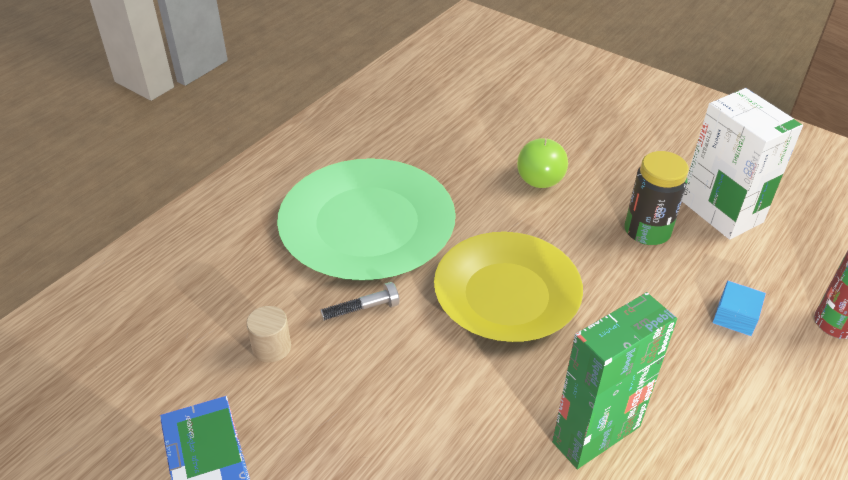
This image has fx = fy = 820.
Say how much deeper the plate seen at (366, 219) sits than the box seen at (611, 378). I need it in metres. around 0.365 m
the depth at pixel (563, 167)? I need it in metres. around 1.152 m
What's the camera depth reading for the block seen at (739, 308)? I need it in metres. around 0.984 m
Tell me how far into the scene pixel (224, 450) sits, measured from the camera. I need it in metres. around 0.663 m
